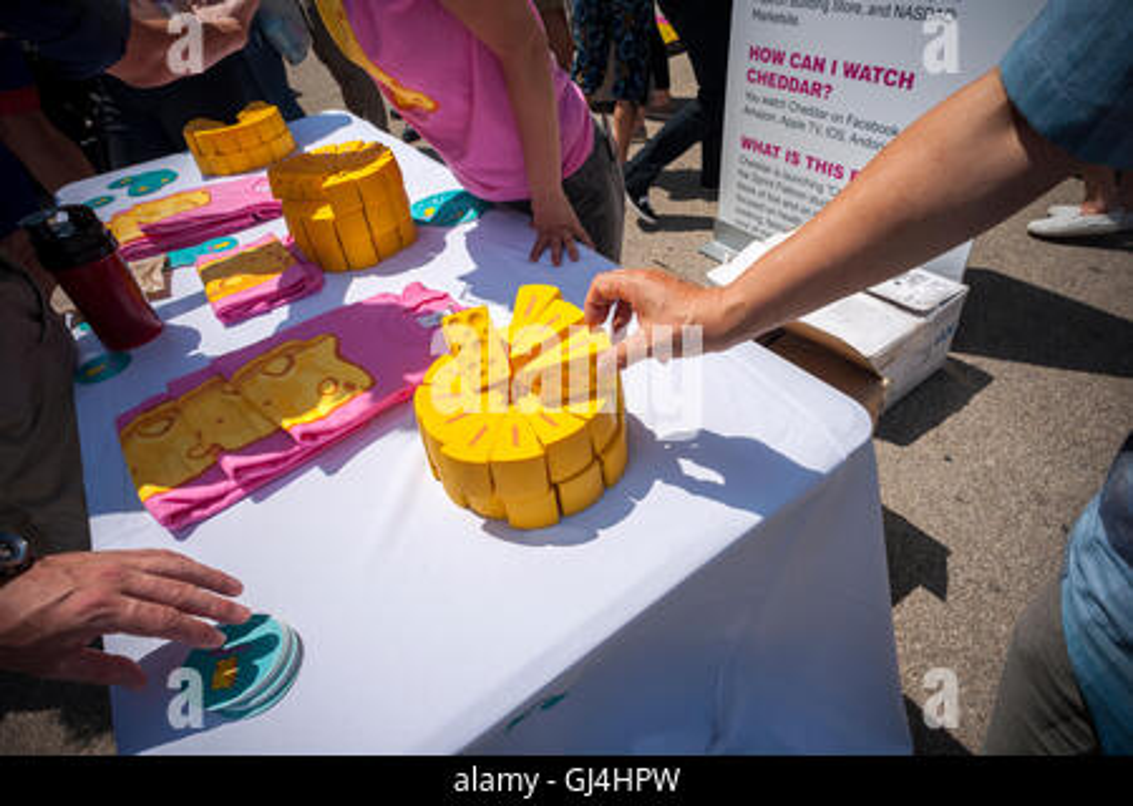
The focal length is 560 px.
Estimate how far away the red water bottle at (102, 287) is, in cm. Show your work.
Edge pixels: (48, 208), (136, 348)
Real span ≈ 32.5 cm
Apparent span = sqrt((136 - 48)^2 + (348 - 208)^2) = 165 px
Depth = focal length * real span / apparent span = 560 * 32.5 / 165 = 110.3 cm
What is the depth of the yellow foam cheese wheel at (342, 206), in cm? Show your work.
Edge pixels: (283, 219), (406, 187)
Real span ≈ 28.7 cm
Apparent span = sqrt((406 - 283)^2 + (219 - 187)^2) = 127 px
Depth = focal length * real span / apparent span = 560 * 28.7 / 127 = 126.6 cm
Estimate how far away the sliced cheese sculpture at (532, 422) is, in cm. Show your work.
Edge pixels: (524, 284), (524, 530)
Real span ≈ 33.5 cm
Apparent span = 530 - 284 = 246 px
Depth = focal length * real span / apparent span = 560 * 33.5 / 246 = 76.3 cm
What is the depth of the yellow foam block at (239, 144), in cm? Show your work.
Edge pixels: (191, 155), (288, 127)
Real span ≈ 32.5 cm
Apparent span = sqrt((288 - 191)^2 + (155 - 127)^2) = 101 px
Depth = focal length * real span / apparent span = 560 * 32.5 / 101 = 180.2 cm
